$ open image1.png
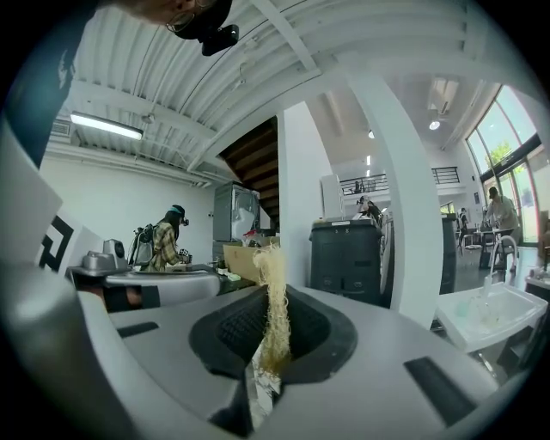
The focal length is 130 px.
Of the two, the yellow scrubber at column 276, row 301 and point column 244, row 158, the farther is point column 244, row 158.
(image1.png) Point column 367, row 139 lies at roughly 3.38 metres from the camera.
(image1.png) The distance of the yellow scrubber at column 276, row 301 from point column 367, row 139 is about 5.25 metres.
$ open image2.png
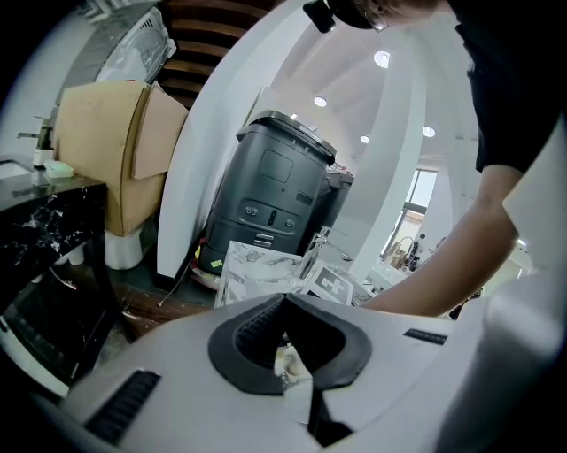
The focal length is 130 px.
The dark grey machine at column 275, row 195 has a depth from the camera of 0.65 metres.
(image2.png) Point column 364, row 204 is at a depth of 0.60 metres.
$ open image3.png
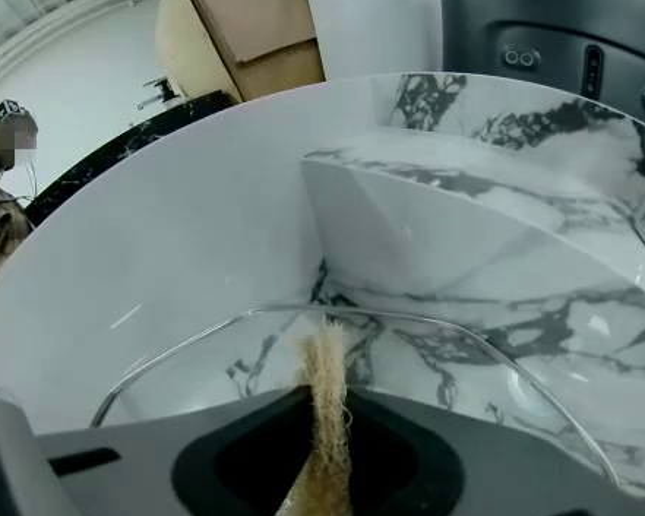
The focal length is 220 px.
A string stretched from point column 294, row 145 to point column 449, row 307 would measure 0.13 metres.
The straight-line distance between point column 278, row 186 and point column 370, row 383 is 0.15 metres.
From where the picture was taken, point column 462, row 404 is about 0.12 metres away.
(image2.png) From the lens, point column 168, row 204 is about 0.45 metres away.
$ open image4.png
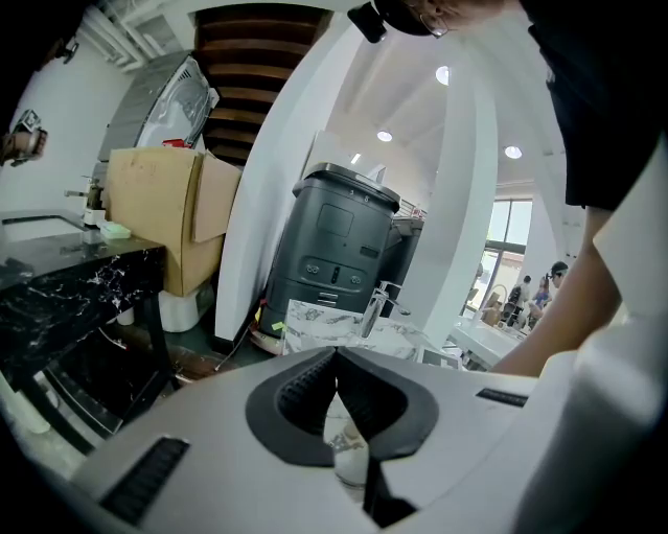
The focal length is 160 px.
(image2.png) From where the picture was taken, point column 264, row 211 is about 0.67 metres away.
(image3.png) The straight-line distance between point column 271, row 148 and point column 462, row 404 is 0.21 metres.
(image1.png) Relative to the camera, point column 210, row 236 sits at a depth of 3.22 metres.
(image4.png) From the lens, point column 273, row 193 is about 0.76 metres away.
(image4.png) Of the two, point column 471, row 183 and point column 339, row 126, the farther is point column 339, row 126.
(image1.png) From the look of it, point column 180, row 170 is 2.42 metres from the camera.
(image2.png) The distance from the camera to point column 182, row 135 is 0.38 metres.
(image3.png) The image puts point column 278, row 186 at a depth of 0.13 metres.
